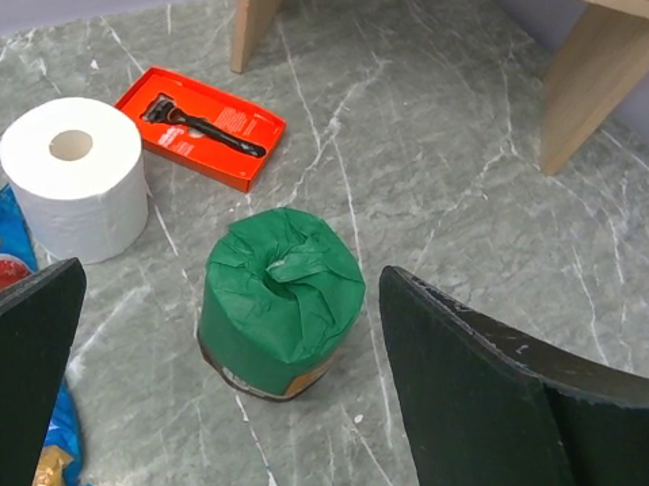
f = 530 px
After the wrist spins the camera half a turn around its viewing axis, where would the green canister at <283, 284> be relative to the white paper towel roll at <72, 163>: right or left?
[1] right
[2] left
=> 2
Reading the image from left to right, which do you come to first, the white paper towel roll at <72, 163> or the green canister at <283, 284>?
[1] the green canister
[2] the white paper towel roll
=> 2
